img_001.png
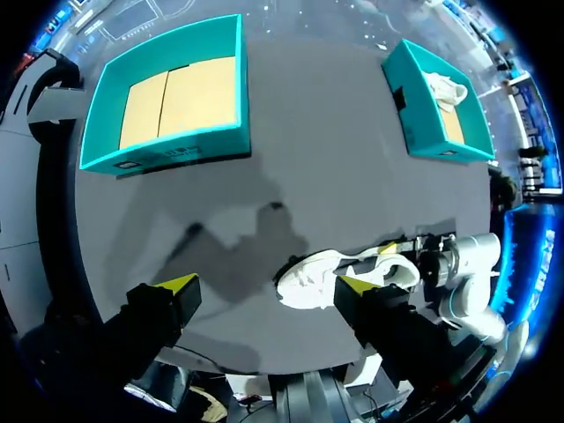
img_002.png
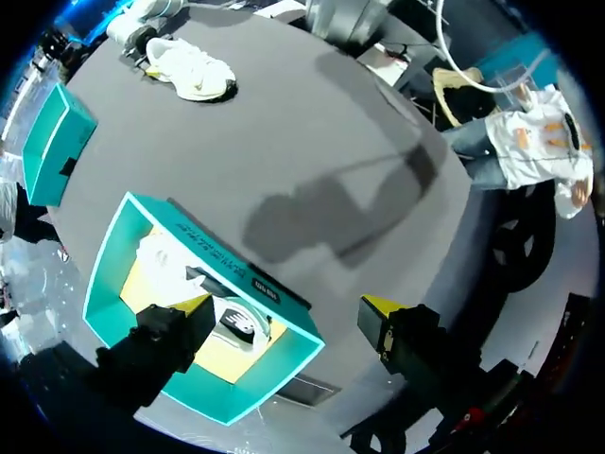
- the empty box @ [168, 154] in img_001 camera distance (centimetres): 29.5
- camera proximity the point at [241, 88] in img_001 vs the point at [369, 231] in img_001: point at [241, 88] in img_001
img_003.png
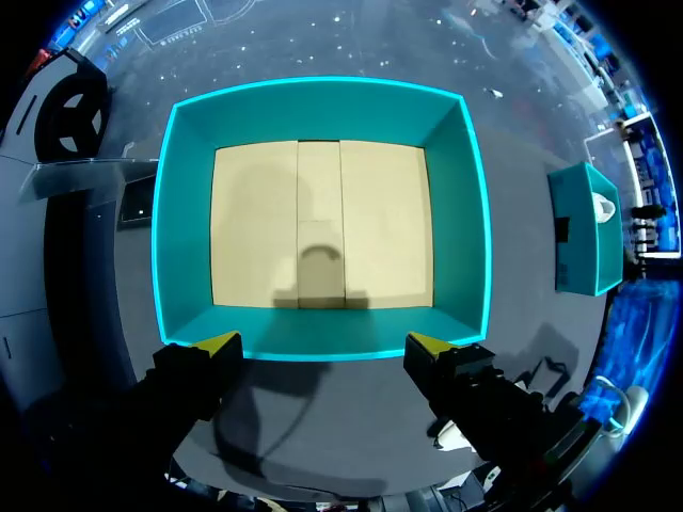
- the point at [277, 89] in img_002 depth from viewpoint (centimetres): 38.6
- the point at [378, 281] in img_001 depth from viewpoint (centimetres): 29.4
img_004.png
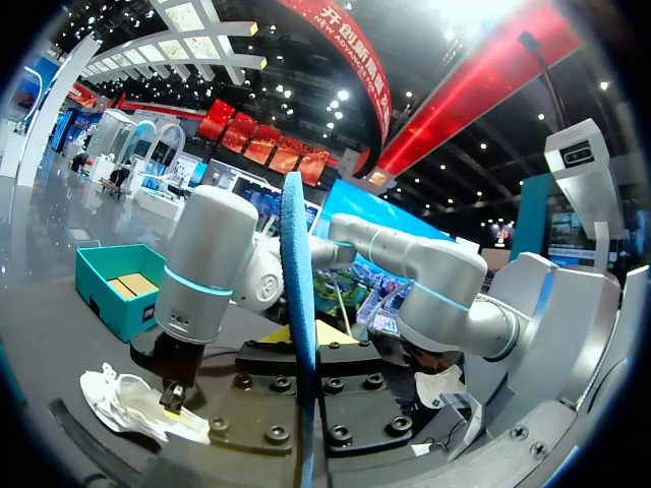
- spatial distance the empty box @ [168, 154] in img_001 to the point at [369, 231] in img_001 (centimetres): 44.5
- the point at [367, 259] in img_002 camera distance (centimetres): 41.3
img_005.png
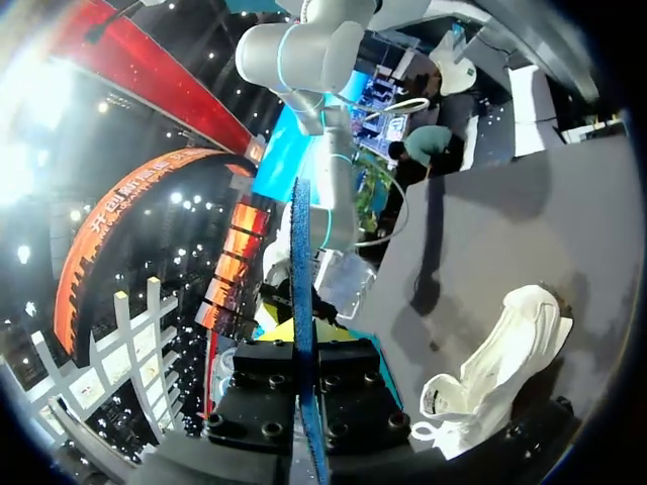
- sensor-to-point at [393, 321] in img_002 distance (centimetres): 7.5
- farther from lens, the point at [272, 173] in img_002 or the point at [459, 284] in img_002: point at [459, 284] in img_002
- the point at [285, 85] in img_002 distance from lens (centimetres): 38.8
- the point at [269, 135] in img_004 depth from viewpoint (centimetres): 659.9
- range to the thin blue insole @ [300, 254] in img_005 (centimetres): 9.0
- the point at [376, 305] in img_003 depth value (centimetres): 33.3
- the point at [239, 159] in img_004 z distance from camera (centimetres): 646.0
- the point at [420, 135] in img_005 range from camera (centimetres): 153.3
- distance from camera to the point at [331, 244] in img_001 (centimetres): 38.1
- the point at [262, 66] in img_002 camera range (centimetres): 38.1
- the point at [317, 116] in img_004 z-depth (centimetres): 594.5
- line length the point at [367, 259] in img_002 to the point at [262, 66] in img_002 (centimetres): 53.0
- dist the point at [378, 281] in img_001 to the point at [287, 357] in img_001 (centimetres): 32.8
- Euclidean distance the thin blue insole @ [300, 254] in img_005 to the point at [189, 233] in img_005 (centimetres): 679.6
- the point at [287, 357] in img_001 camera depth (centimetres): 39.3
